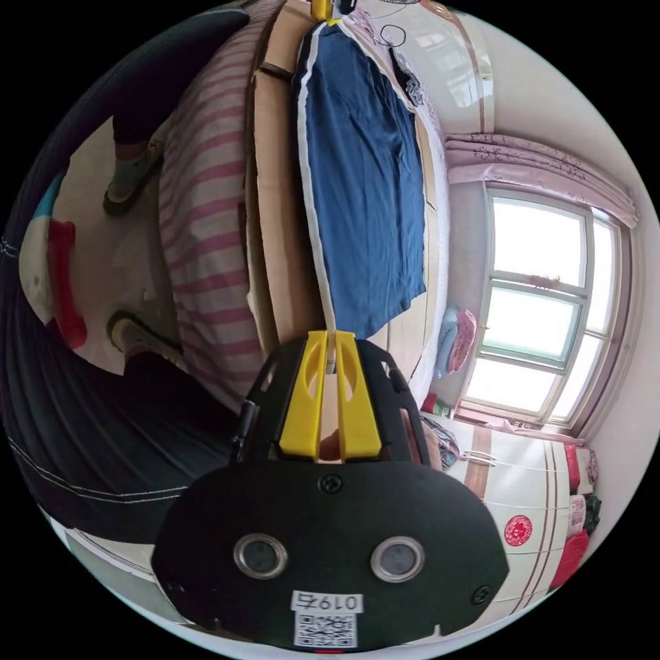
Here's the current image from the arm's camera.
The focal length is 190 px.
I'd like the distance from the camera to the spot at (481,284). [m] 2.02
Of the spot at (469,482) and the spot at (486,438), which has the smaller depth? spot at (469,482)
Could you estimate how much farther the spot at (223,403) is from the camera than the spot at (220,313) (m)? 0.09
